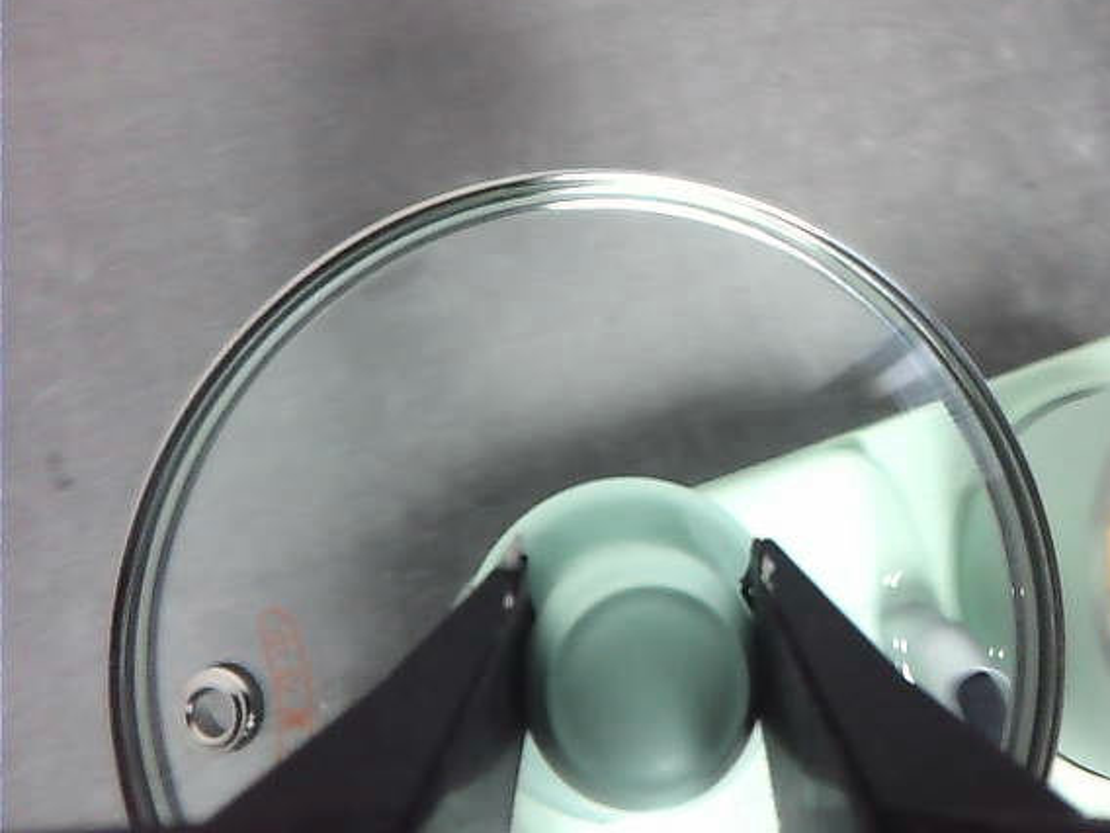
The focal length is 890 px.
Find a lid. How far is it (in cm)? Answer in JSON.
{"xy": [536, 335], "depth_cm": 39.8}
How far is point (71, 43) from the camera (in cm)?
39.3
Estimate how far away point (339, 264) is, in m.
0.144
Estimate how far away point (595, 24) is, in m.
0.432
